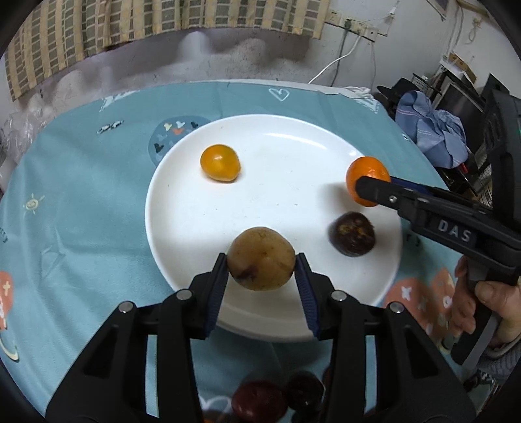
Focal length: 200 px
Which of the yellow-brown round fruit @ (261, 257) or the dark brown fruit @ (351, 234) would come nearer the other if slid rightward in the camera's view? Return JSON. Answer: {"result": "the yellow-brown round fruit"}
If someone named the wrong side of the yellow-brown round fruit @ (261, 257) for the dark brown fruit @ (351, 234) from the camera's view, which side would the error say: left or right? Return JSON. Answer: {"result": "left"}
After turning the picture upside down, would the dark brown fruit @ (351, 234) end up nearer the top edge than the small orange fruit @ (219, 160)? Return JSON. Answer: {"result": "yes"}
Dragging both straight at the camera, does the yellow-brown round fruit @ (261, 257) reach it after the small orange fruit @ (219, 160)? Return JSON. Answer: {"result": "no"}
